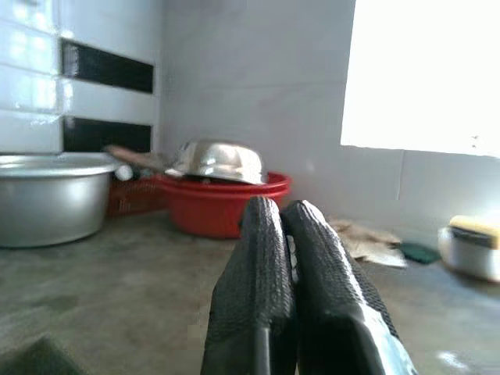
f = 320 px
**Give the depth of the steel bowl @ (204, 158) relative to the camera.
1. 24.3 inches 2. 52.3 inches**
1. 24.3 inches

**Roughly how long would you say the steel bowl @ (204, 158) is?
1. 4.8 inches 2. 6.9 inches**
2. 6.9 inches

